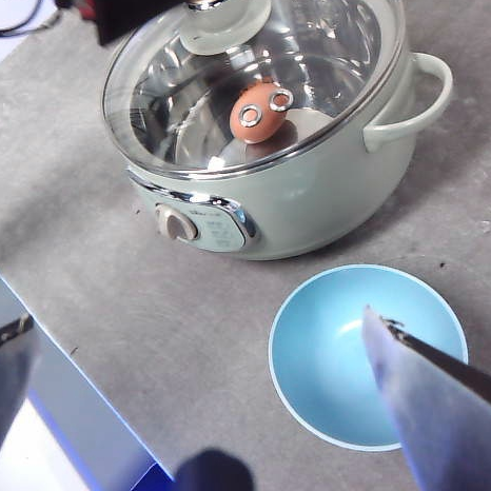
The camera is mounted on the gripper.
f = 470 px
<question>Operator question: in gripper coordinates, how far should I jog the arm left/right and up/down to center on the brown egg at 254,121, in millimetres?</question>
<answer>right: 35 millimeters, up: 27 millimeters</answer>
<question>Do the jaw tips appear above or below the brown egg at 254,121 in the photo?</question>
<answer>below</answer>
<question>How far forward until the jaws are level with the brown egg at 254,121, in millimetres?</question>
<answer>223 millimeters</answer>
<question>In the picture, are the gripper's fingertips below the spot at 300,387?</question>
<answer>no</answer>
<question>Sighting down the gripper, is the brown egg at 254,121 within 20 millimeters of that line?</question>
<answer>no</answer>
